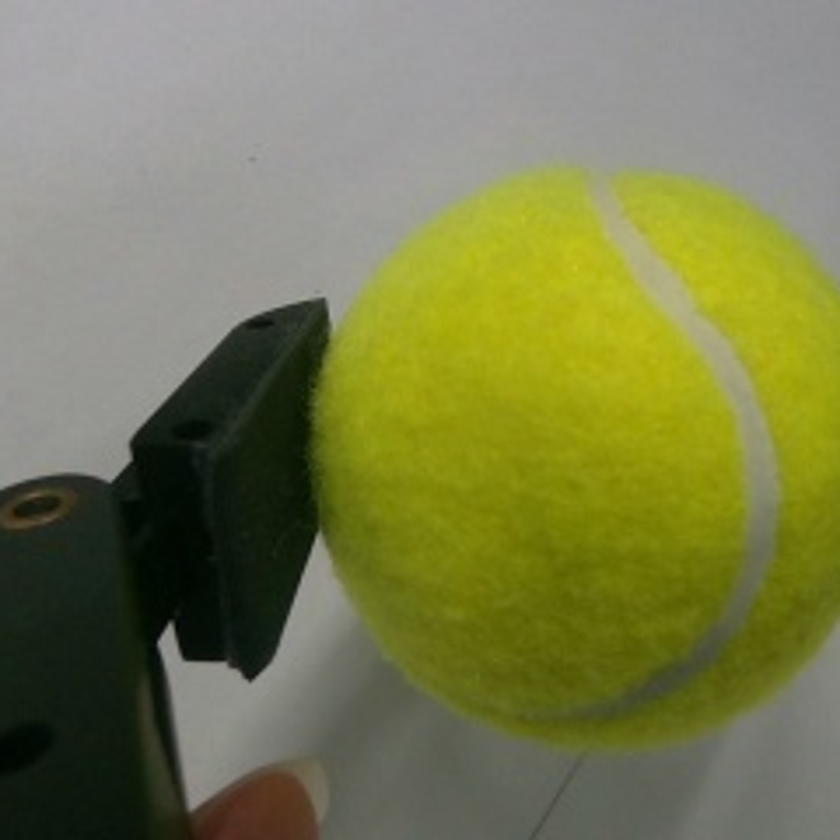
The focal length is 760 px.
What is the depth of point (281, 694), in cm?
13.3
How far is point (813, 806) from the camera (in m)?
0.141
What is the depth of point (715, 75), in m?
0.223
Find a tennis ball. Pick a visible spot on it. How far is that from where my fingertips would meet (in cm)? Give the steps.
Where the fingertips would meet: at (569, 387), depth ≈ 10.8 cm
Tennis ball: at (600, 411), depth ≈ 7.3 cm
Ahead = object depth − fingertip depth = 7.3 − 10.8 = -3.5 cm
Right of the fingertips ≈ 0.1 cm
Down from the fingertips ≈ 0.4 cm
Total distance = √(ahead² + right² + down²) = √((-3.5)² + 0.1² + 0.4²) = 3.5 cm
